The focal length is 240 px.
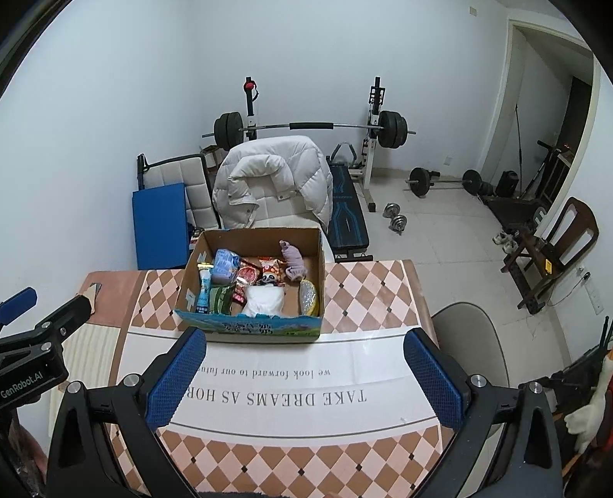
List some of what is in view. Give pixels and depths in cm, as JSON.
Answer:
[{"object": "grey chair", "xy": [468, 346], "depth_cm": 42.3}]

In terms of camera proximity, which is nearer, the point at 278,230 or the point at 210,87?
the point at 278,230

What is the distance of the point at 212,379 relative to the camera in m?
0.449

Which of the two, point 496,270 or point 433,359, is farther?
point 496,270

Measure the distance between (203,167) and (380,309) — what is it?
0.980 meters

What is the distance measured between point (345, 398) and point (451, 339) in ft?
0.970

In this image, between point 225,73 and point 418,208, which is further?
point 418,208

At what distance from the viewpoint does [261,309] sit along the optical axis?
0.503 meters

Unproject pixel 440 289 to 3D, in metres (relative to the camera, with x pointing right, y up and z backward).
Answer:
(0.902, -0.260, -1.404)

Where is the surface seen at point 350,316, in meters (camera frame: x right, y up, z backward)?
(0.108, -0.165, -0.562)

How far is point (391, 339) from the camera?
51.4 cm

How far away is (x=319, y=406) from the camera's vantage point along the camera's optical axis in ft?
1.365

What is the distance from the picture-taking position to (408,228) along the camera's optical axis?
179.7cm

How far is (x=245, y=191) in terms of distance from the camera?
1.073 metres

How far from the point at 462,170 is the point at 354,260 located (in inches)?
75.71

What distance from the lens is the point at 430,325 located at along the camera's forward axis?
1.729 feet

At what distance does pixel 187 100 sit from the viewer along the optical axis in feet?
4.580

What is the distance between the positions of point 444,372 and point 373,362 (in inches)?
18.39
